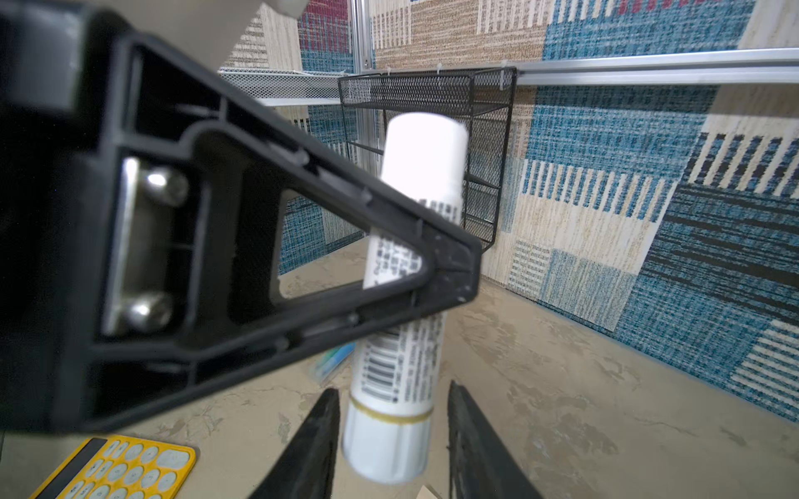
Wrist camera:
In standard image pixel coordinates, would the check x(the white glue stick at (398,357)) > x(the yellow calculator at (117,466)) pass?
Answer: Yes.
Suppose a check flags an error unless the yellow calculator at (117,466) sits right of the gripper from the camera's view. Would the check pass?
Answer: No.
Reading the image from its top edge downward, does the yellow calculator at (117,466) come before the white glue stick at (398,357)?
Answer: No.
